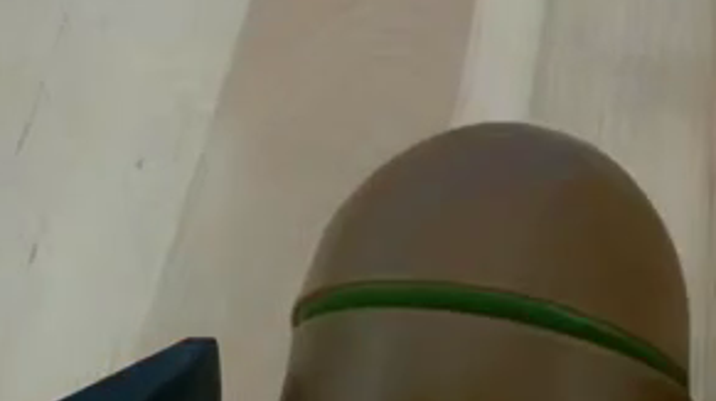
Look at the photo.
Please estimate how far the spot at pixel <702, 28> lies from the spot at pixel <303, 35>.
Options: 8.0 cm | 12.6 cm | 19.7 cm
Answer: 8.0 cm
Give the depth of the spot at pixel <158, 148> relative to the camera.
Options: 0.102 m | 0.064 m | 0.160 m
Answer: 0.160 m
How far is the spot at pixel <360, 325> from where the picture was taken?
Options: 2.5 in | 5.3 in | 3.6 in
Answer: 3.6 in
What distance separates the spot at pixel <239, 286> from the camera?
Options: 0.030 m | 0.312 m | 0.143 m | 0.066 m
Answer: 0.143 m
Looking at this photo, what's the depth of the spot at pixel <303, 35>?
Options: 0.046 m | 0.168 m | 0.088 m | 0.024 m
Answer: 0.168 m
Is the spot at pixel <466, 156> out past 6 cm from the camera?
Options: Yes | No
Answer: Yes
